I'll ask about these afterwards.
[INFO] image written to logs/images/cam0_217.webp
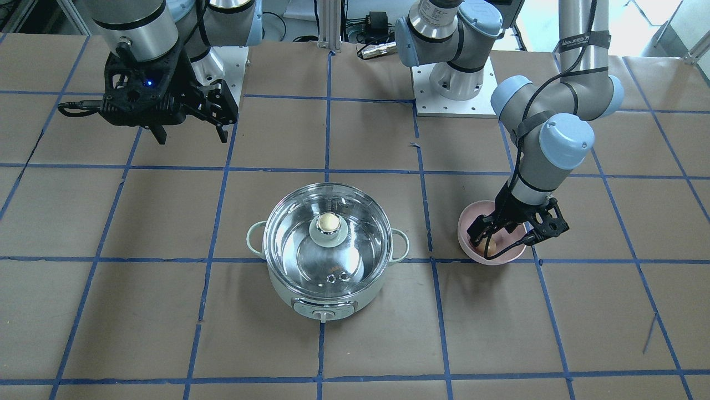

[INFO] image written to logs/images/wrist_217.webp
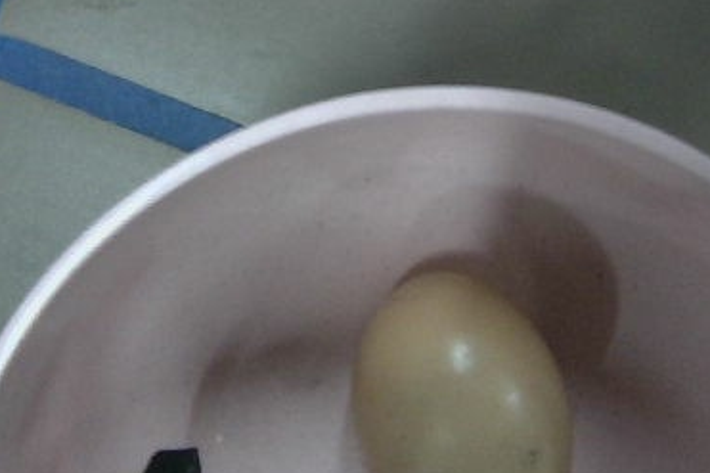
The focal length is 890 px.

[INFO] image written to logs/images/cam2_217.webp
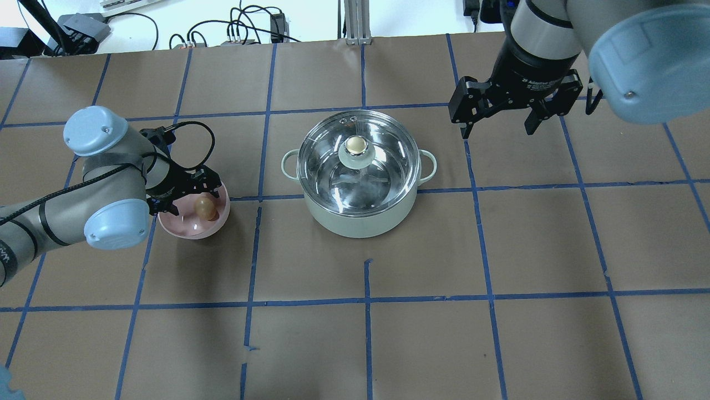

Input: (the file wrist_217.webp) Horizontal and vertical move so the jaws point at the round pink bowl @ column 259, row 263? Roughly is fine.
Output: left 4cm, then up 3cm
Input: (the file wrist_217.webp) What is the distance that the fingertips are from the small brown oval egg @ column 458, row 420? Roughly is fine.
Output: 1cm
